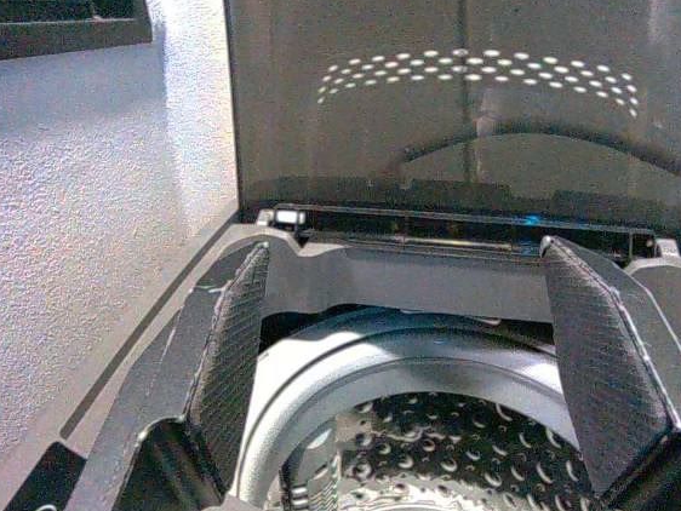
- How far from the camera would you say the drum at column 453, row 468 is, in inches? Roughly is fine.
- Approx. 26 in.
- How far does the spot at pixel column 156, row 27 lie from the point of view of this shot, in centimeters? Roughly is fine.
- Approx. 55 cm.
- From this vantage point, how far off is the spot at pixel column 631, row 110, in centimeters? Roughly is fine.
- Approx. 38 cm.
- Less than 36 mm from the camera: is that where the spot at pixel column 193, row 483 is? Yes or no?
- No.
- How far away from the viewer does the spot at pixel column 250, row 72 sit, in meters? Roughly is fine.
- Approx. 0.42 m.
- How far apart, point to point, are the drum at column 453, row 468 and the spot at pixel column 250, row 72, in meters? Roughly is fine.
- Approx. 0.55 m.
